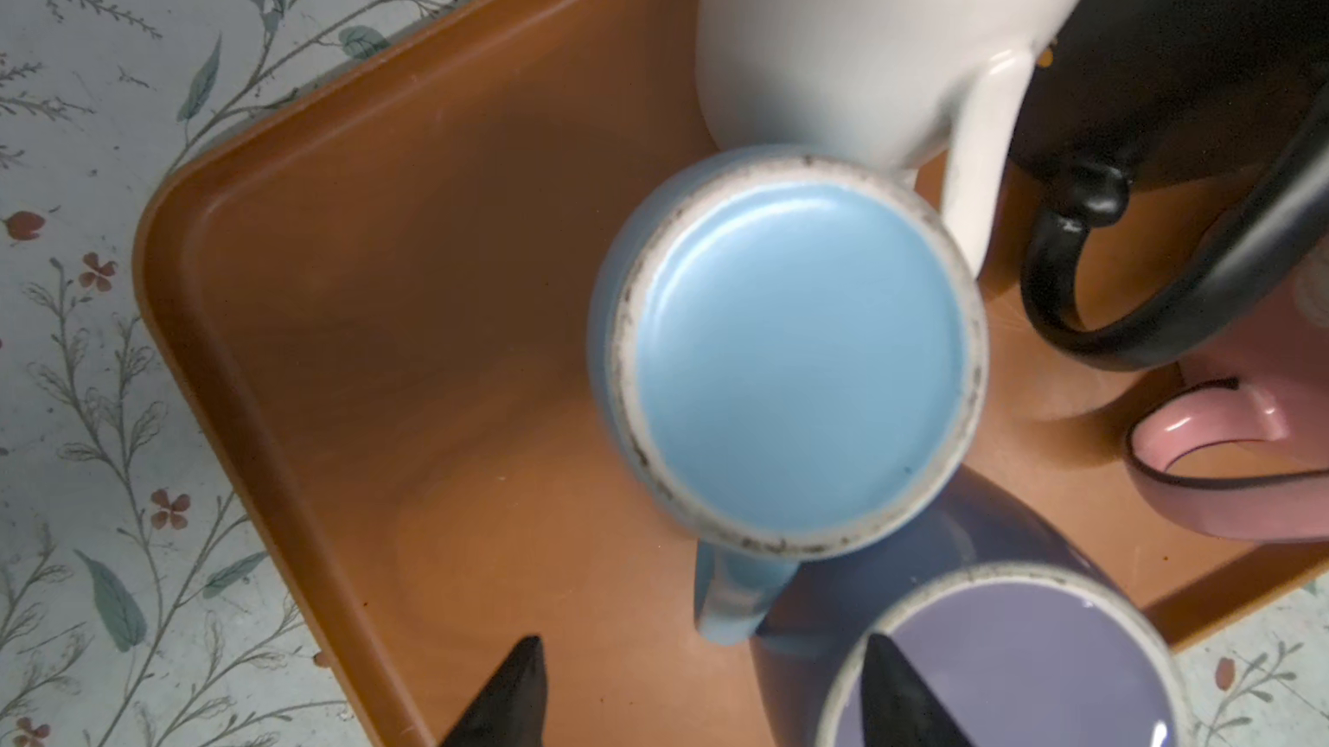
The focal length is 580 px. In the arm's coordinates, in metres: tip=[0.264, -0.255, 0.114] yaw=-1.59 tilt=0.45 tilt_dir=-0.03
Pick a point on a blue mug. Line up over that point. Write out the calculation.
Blue mug: pixel (796, 348)
Spot straight below the gripper: (695, 603)
Error right in the image: about 0.015 m
Error up in the image: about 0.049 m
Image right, in the arm's axes = (cos(yaw), sin(yaw)) = (cos(-1.59), sin(-1.59)) = (-0.019, -1.000)
Image up, in the arm's axes = (-sin(yaw), cos(yaw)) = (1.000, -0.019)
Move = error right * image right + error up * image up = 0.015 * (-0.019, -1.000) + 0.049 * (1.000, -0.019) = (0.049, -0.016) m
Target = tip + move = (0.264, -0.255) + (0.049, -0.016) = (0.313, -0.271) m
Length of the move = sqrt(0.049^2 + (-0.016)^2) = 0.052 m
Lined up before moving (within 0.02 m)? 0.052 >= 0.02, so no
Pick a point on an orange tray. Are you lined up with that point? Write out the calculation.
Orange tray: pixel (373, 321)
Spot straight below the gripper: (695, 603)
Error right in the image: about -0.104 m
Error up in the image: about 0.055 m
Image right, in the arm's axes = (cos(yaw), sin(yaw)) = (cos(-1.59), sin(-1.59)) = (-0.019, -1.000)
Image up, in the arm's axes = (-sin(yaw), cos(yaw)) = (1.000, -0.019)
Move = error right * image right + error up * image up = -0.104 * (-0.019, -1.000) + 0.055 * (1.000, -0.019) = (0.057, 0.103) m
Target = tip + move = (0.264, -0.255) + (0.057, 0.103) = (0.321, -0.152) m
Length of the move = sqrt(0.057^2 + 0.103^2) = 0.118 m
Lined up (within 0.02 m)? 0.118 >= 0.02, so no
